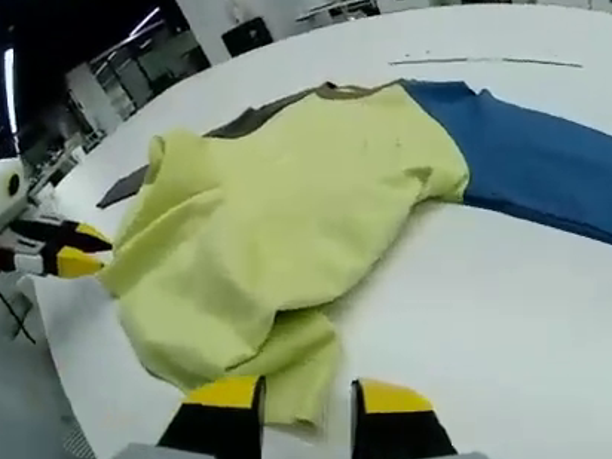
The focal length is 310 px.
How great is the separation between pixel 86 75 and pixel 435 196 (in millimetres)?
6288

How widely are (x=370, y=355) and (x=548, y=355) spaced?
0.085 m

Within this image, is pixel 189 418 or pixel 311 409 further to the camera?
pixel 311 409

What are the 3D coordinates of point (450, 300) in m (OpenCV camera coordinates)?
(0.071, 0.035, 0.139)

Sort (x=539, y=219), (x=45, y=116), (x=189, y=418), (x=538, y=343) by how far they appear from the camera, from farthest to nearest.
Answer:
(x=45, y=116), (x=539, y=219), (x=538, y=343), (x=189, y=418)

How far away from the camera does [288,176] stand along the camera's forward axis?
0.828ft

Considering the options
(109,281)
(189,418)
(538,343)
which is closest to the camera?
(189,418)

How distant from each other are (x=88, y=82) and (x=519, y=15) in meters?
6.177

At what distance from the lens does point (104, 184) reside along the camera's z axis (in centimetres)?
58.7

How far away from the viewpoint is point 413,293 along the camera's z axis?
151mm

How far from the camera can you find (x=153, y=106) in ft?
4.098

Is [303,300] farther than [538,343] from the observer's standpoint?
Yes

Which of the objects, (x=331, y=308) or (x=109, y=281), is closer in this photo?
(x=331, y=308)

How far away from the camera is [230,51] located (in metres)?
2.388

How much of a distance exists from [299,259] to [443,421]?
11.4 centimetres

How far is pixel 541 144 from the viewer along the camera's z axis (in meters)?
0.179

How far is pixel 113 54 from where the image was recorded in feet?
13.446

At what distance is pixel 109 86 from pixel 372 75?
5.973 metres

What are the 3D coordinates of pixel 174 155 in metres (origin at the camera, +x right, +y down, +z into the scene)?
(-0.124, -0.071, 0.273)

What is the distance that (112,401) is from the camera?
16.6cm

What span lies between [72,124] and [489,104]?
20.106 ft

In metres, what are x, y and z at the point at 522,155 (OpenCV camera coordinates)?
(0.153, -0.053, 0.179)

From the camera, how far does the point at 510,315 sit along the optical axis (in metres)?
0.119
